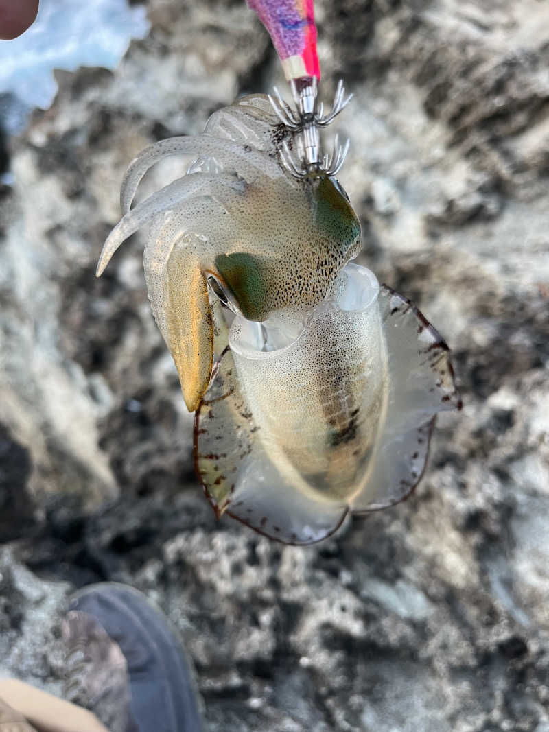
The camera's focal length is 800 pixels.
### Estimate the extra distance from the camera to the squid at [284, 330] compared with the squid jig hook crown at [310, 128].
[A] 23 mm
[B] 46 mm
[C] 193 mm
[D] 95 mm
B

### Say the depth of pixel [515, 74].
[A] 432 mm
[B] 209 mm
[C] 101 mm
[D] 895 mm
A

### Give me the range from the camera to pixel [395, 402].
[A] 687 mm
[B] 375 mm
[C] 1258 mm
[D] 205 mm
B

